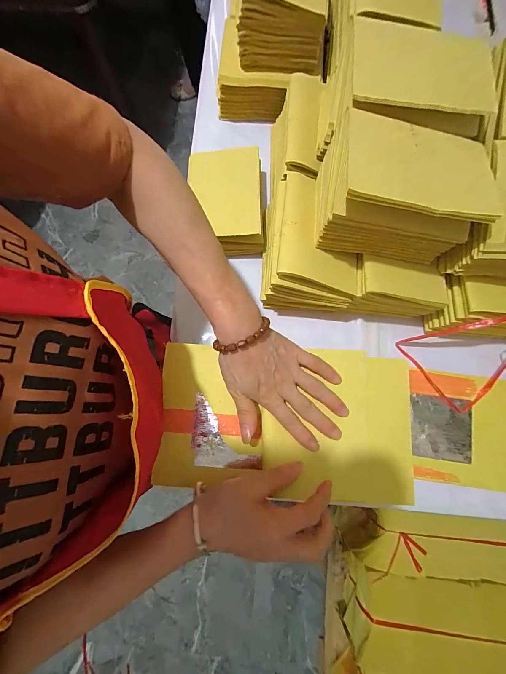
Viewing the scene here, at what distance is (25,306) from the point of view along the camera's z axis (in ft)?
0.525

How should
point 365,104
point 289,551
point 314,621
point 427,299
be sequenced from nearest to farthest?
1. point 289,551
2. point 365,104
3. point 427,299
4. point 314,621

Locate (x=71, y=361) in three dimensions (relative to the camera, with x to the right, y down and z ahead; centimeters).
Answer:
(-11.4, 1.5, 18.5)

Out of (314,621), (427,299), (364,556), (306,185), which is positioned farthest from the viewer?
(314,621)

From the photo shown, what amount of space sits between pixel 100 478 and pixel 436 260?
441 mm

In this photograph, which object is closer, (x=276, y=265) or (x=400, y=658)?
(x=276, y=265)

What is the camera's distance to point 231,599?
1.201m

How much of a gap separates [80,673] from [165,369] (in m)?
1.659

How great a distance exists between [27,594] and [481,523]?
3.525ft

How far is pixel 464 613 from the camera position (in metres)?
0.798

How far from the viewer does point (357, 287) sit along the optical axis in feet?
1.275

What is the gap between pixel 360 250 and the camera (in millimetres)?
381

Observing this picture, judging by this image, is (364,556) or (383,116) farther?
(364,556)

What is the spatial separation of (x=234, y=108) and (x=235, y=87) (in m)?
0.039

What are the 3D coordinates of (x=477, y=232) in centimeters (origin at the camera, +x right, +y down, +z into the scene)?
(24.4, -11.4, 32.1)

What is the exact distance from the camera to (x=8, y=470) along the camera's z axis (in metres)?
0.156

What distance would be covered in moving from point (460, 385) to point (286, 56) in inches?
22.20

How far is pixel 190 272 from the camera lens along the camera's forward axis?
0.907ft

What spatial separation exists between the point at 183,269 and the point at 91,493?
0.635 ft

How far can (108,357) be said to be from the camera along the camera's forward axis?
219 millimetres

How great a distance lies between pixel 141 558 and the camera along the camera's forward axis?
0.845 ft

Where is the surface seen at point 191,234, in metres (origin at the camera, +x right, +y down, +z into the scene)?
(-0.056, -0.094, 0.269)

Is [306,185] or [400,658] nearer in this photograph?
[306,185]
